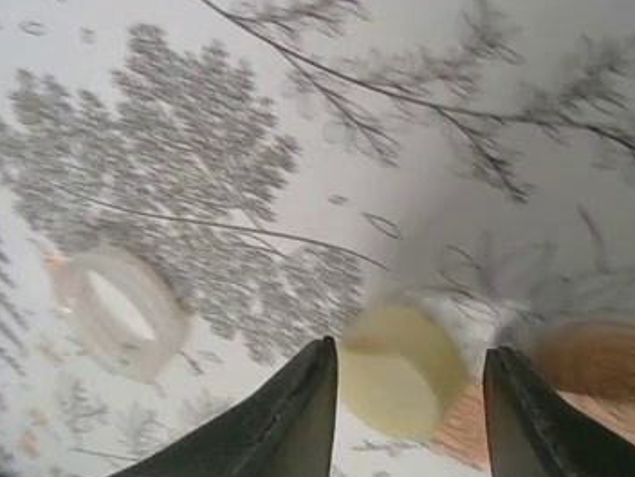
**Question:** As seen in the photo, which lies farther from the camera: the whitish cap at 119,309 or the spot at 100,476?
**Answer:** The spot at 100,476.

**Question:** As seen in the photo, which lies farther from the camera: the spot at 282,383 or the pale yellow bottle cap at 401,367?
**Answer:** The pale yellow bottle cap at 401,367.

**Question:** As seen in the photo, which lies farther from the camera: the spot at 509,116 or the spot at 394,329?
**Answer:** The spot at 394,329.

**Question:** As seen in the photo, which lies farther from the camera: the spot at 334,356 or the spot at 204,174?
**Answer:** The spot at 204,174.

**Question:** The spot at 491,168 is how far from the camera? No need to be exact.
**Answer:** Approximately 12 cm.

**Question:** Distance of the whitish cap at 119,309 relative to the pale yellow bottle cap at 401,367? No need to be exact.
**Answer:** Approximately 11 cm.

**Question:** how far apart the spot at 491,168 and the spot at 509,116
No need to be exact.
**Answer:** Approximately 1 cm.

